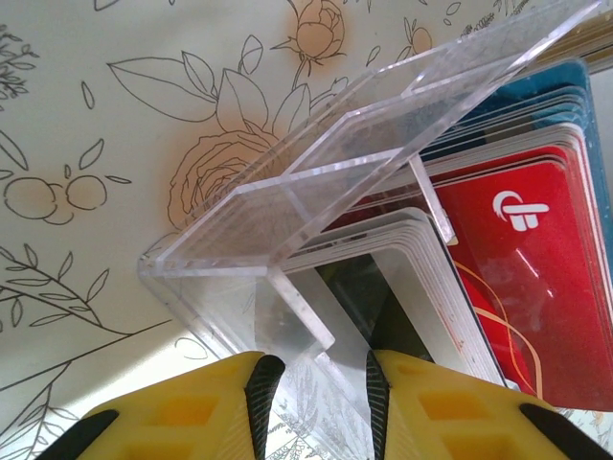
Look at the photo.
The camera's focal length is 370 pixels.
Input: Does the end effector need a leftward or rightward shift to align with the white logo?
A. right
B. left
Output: A
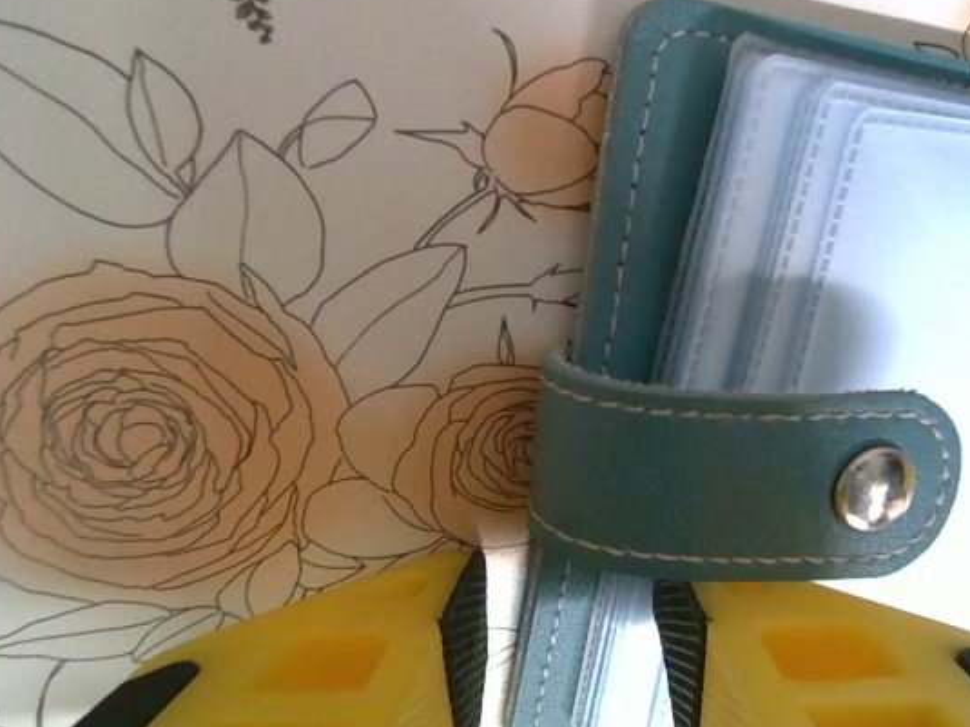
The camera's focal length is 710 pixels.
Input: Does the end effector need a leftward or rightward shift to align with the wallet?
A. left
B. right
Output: B
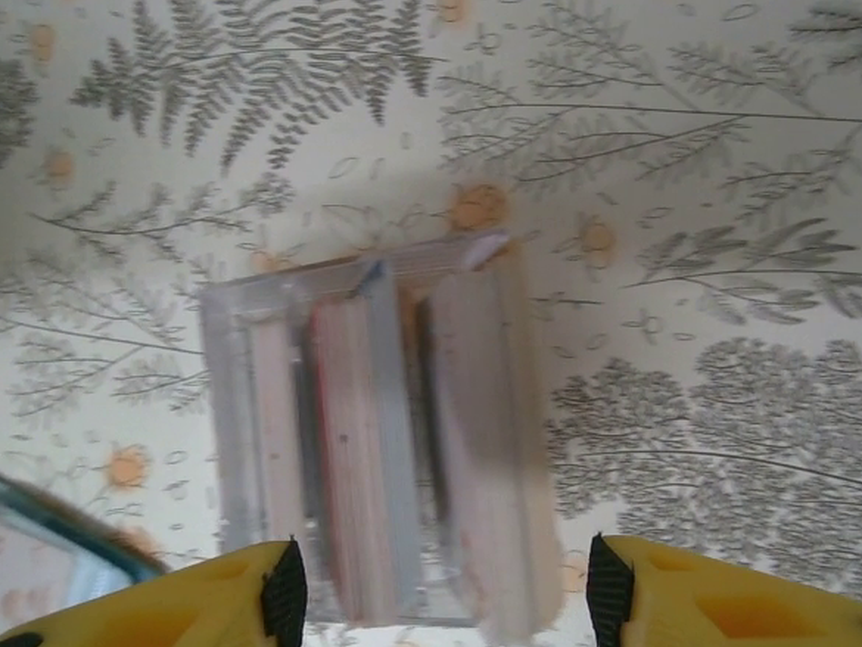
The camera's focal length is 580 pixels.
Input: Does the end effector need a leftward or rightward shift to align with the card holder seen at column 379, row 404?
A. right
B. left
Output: B
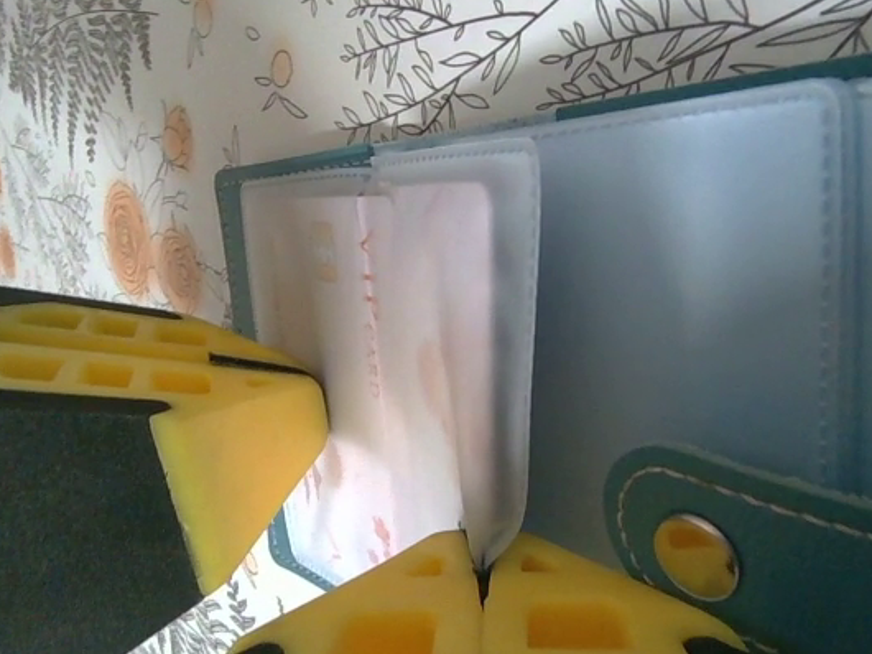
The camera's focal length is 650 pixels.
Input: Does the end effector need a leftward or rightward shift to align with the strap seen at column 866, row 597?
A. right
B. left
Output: A
